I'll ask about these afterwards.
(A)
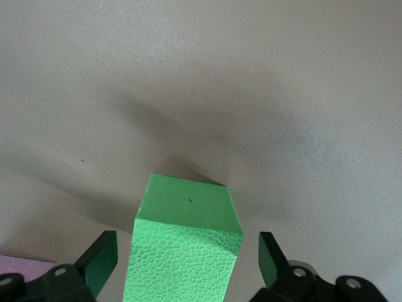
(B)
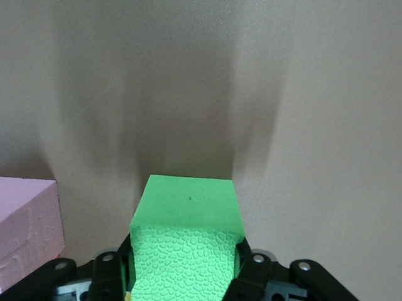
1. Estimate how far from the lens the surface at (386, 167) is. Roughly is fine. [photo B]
Seen from the camera, the surface at (386, 167) lies at a depth of 18 centimeters.
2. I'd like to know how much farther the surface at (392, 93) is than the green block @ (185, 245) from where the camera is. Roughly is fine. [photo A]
The surface at (392, 93) is farther from the camera than the green block @ (185, 245) by 4 centimeters.
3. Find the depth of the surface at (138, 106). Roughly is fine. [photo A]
Measured from the camera, the surface at (138, 106) is 17 centimeters away.
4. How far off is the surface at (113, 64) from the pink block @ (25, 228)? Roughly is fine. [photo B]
The pink block @ (25, 228) and the surface at (113, 64) are 12 centimeters apart.
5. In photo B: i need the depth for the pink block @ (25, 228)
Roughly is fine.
The range from the camera to the pink block @ (25, 228) is 15 centimeters.
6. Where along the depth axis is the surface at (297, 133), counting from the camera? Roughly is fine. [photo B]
In camera coordinates, the surface at (297, 133) has a depth of 17 centimeters.
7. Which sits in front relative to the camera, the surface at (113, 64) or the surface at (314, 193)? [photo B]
In the depth comparison of the surface at (113, 64) and the surface at (314, 193), the closer one is the surface at (113, 64).
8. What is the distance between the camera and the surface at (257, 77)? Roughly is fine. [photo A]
From the lens, the surface at (257, 77) is about 17 centimeters away.
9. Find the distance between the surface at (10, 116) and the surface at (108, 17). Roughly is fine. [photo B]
The surface at (10, 116) and the surface at (108, 17) are 10 centimeters apart.
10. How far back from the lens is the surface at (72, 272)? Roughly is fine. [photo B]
In camera coordinates, the surface at (72, 272) has a depth of 11 centimeters.
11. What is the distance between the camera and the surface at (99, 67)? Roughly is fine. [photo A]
Measured from the camera, the surface at (99, 67) is 16 centimeters away.
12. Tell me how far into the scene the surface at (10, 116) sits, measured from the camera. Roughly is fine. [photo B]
The camera sees the surface at (10, 116) at a depth of 17 centimeters.
